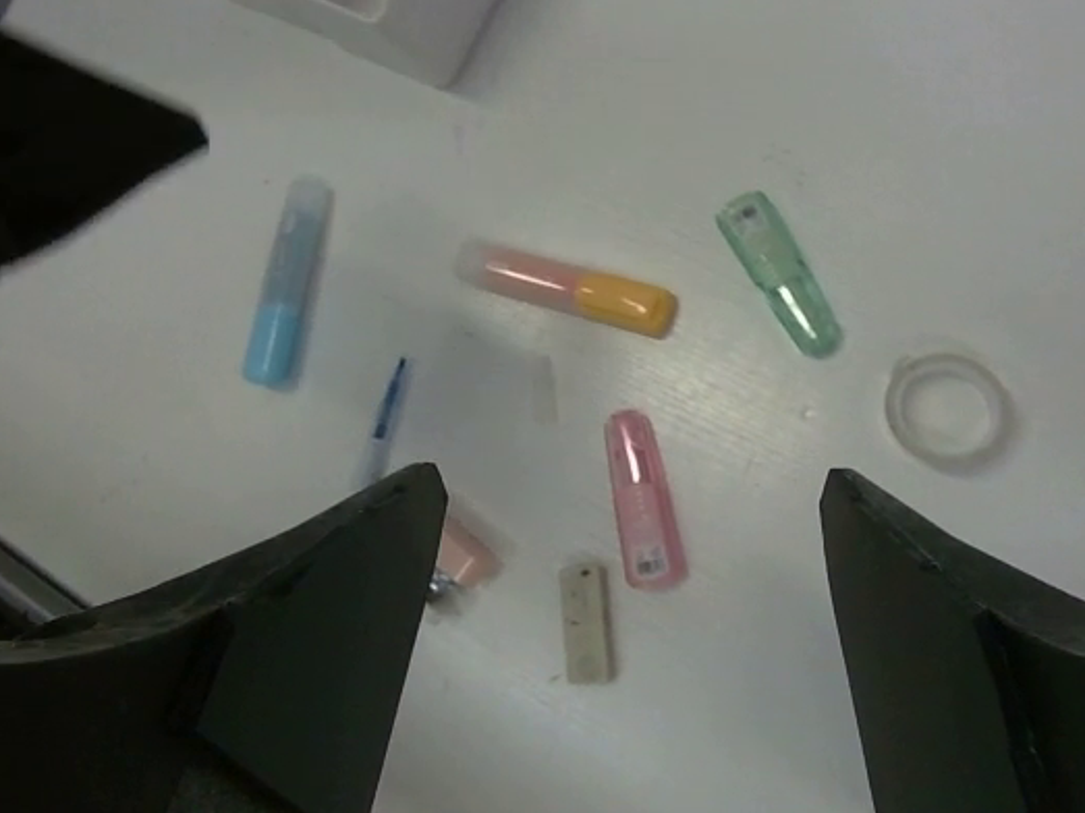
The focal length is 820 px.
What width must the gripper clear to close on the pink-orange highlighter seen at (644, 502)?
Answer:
Looks like 2.7 centimetres.
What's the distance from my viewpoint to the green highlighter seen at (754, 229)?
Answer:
Estimated at 38.8 centimetres.
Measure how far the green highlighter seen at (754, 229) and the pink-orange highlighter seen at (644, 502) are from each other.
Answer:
Somewhere around 14.0 centimetres.
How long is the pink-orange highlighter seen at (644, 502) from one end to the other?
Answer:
Looks like 8.5 centimetres.
